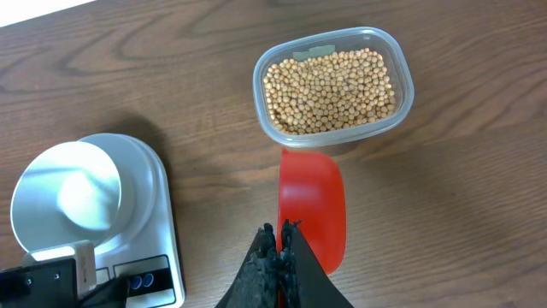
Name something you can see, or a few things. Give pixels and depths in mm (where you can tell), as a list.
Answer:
- red scoop (312, 201): 108 mm
- clear tub (408, 81)
- scale (158, 201): 325 mm

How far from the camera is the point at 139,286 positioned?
313 mm

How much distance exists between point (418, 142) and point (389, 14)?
0.184m

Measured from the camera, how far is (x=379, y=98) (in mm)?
301

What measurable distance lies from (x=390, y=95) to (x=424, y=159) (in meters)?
0.095

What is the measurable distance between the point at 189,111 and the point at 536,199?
1.399 feet

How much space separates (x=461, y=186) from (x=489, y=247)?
0.070 metres

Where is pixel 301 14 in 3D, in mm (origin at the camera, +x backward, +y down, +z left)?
(-392, -195, -43)

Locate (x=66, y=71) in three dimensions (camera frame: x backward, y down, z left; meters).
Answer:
(-0.412, -0.122, 0.307)

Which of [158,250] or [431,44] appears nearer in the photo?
[158,250]

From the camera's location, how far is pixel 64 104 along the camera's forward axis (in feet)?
1.307

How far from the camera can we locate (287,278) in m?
0.065

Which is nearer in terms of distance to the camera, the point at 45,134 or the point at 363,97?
the point at 363,97

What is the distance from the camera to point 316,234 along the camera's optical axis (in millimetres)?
104

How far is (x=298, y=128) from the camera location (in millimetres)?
299

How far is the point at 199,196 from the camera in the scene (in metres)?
0.347

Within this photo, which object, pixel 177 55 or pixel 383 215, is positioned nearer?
pixel 383 215

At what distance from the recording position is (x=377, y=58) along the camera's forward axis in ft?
1.021
